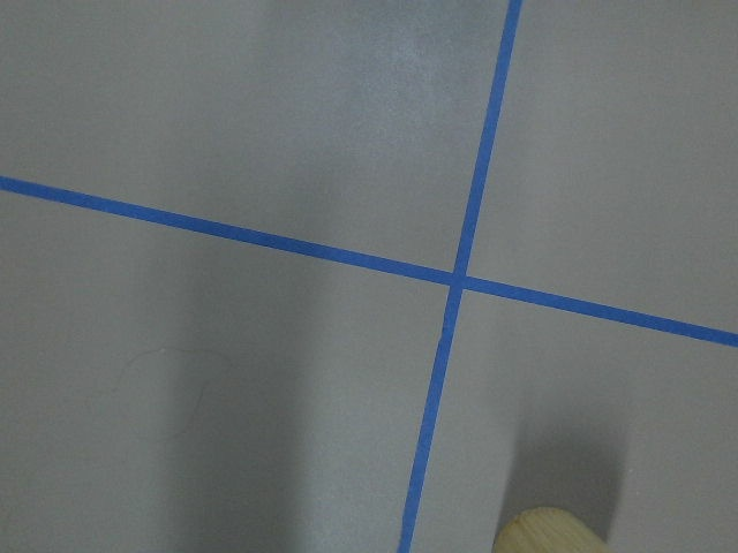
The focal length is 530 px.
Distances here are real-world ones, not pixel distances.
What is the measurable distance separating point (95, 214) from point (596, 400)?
0.397 m

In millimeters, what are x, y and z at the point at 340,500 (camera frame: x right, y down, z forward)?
(-22, 165, 389)

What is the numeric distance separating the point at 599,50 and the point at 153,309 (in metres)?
0.391

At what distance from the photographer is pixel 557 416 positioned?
15.64 inches

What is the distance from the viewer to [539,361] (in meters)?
0.399

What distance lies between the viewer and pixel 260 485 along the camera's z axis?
38.7 cm

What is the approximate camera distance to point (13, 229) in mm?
389

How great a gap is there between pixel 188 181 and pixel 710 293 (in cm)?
40.3

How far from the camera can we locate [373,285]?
397mm

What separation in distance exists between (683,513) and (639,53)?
0.352 m

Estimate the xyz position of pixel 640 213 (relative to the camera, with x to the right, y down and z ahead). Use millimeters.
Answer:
(206, -47, 407)

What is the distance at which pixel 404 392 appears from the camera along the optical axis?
1.293 ft

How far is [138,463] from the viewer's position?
1.263 feet

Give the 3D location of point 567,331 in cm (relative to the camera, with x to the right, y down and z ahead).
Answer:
(14.8, 4.2, 40.1)

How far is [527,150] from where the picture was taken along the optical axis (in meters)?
0.406

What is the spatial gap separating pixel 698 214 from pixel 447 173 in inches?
7.68

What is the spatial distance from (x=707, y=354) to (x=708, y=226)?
0.320ft

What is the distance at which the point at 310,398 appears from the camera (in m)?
0.392
